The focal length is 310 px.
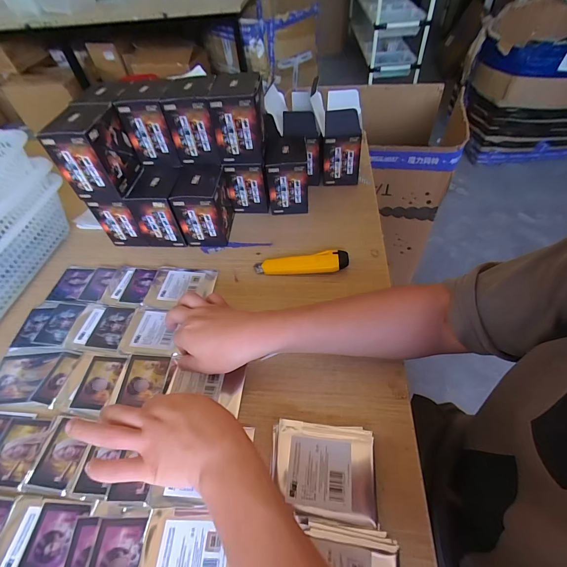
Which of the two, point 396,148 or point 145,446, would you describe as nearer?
point 145,446

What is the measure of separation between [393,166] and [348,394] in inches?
26.35

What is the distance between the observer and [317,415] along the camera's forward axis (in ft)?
1.204

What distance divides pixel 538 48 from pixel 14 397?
86.20 inches

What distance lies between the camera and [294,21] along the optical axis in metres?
2.069

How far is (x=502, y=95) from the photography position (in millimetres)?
1545

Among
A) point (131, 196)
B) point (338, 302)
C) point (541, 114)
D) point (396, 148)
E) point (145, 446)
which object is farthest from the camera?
point (541, 114)

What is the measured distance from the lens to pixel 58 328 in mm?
458

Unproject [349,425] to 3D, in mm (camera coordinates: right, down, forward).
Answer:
(77, 165, 357)

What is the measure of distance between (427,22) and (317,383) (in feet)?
8.772

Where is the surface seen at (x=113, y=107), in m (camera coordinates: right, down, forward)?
(-0.256, -0.265, 0.463)

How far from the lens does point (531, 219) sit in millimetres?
1529

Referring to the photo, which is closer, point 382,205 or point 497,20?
point 382,205

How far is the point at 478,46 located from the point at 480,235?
39.97 inches

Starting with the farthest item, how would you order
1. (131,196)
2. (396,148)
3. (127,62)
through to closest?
(127,62)
(396,148)
(131,196)

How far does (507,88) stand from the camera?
151.3cm

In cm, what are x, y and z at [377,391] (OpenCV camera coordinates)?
(11.6, 13.4, 37.9)

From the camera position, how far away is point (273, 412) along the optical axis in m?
0.371

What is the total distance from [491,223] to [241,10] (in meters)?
1.935

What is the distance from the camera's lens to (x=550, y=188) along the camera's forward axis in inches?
63.27

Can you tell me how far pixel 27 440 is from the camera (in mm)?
366

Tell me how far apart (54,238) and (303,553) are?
61.7cm

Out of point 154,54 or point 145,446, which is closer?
point 145,446
